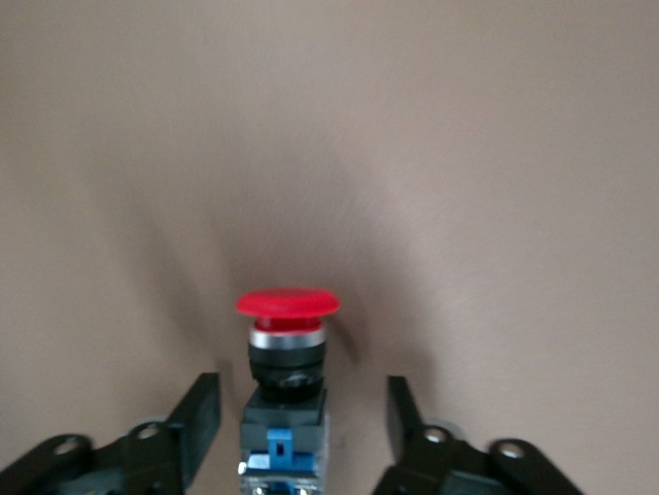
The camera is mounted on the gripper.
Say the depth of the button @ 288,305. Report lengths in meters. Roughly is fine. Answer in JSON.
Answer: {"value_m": 0.14}
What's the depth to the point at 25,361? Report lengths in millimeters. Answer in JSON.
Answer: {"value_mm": 175}
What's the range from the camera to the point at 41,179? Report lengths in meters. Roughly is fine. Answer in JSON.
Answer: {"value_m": 0.18}
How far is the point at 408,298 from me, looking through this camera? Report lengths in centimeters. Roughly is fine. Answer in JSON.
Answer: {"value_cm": 17}
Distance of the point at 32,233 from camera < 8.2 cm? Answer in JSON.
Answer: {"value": false}
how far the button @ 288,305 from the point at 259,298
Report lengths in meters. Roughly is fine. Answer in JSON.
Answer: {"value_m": 0.01}
